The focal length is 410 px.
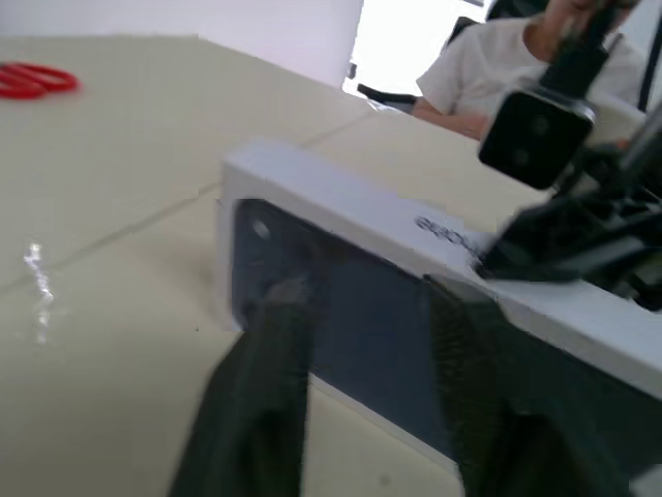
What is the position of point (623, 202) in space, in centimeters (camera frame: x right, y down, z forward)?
(10.1, -1.7, 14.0)

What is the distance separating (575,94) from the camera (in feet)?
0.58

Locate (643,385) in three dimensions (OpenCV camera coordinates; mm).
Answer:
(87, 37, 112)

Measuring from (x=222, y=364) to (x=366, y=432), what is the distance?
0.12 meters

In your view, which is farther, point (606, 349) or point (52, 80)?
point (52, 80)

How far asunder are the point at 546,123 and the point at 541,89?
0.02 metres

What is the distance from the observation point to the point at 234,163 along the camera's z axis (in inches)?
5.91

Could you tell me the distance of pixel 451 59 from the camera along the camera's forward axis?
97.3cm

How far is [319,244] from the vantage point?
14.6 centimetres

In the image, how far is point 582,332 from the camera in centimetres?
11.4

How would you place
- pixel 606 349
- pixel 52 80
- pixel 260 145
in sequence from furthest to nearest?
pixel 52 80 → pixel 260 145 → pixel 606 349

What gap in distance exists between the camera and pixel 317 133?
496 millimetres

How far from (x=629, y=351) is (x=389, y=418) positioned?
8.8 cm

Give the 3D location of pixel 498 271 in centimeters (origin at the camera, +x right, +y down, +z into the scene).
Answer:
(5.0, 0.6, 12.2)

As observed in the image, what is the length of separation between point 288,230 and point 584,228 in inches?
3.91

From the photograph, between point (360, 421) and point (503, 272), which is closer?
point (503, 272)

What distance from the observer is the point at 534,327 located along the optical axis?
0.399 feet

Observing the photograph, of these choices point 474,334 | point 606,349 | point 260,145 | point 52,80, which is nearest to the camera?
point 474,334

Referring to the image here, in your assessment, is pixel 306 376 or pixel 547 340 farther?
pixel 547 340

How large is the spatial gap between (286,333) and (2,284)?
0.643 feet

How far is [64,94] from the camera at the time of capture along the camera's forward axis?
394mm

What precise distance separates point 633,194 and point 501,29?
994 mm

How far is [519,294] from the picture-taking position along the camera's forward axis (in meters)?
0.12
